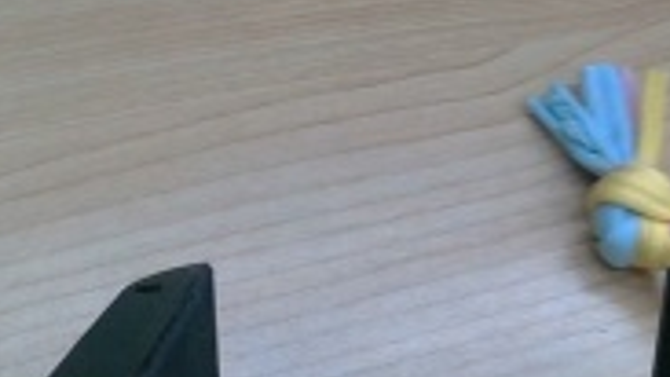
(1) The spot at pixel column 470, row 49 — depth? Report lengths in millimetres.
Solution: 198mm.
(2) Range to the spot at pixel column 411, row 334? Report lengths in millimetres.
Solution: 152mm.
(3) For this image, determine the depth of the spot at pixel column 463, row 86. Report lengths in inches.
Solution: 8in.
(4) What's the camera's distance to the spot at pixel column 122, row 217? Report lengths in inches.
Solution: 7in.
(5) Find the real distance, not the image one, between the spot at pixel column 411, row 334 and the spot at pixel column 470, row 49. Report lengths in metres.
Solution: 0.08m.
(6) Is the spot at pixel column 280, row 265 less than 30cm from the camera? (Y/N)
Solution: Y.
